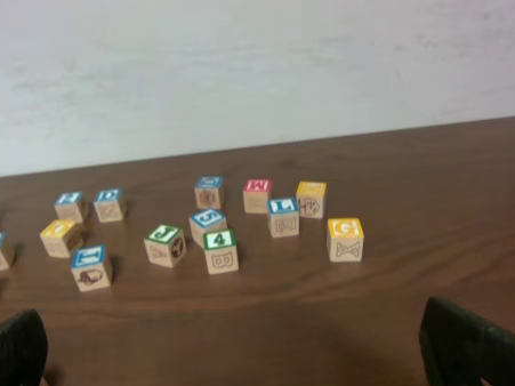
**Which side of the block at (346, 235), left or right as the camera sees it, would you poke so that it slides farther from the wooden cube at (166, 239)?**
left

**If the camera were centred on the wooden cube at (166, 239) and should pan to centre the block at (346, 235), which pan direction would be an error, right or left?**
left

